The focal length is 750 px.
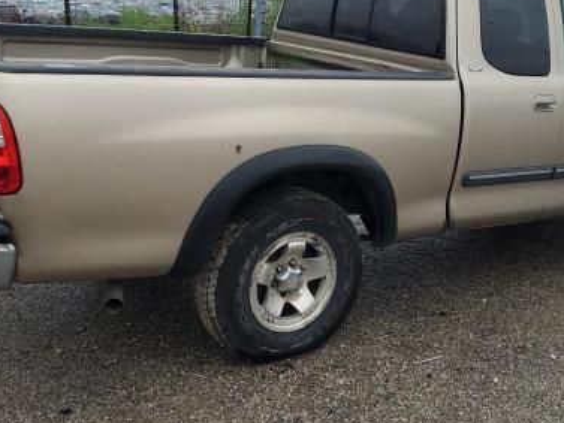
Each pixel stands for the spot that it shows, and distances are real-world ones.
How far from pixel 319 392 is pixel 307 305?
16.3 inches

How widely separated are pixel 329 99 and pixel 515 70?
1.22m

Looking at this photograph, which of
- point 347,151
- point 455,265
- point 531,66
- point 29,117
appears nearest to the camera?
point 29,117

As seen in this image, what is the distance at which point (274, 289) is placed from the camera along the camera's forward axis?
342 cm

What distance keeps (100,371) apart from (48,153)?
1.19 metres

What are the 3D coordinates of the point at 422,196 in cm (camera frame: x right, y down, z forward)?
(69, -7, 366)

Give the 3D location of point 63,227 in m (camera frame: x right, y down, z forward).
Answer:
(-0.79, 0.06, 2.80)

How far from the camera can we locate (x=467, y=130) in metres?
3.66

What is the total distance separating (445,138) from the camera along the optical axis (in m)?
3.59

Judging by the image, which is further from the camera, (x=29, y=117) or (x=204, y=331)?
(x=204, y=331)

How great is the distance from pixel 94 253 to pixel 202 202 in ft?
1.47

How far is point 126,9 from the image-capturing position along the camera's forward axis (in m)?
11.0

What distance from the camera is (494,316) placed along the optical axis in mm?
4062

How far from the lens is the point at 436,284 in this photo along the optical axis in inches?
176

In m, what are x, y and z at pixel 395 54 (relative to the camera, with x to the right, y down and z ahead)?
(0.61, -0.85, 3.99)

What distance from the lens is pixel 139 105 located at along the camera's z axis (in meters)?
2.77

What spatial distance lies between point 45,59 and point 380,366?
2660 millimetres

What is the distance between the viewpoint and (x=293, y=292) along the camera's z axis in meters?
3.48

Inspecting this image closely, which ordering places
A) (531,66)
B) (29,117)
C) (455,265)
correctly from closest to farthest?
(29,117), (531,66), (455,265)

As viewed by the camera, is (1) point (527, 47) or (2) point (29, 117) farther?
(1) point (527, 47)

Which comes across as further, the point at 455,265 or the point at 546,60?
the point at 455,265

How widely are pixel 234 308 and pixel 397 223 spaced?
912 mm

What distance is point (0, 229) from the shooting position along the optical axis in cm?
275
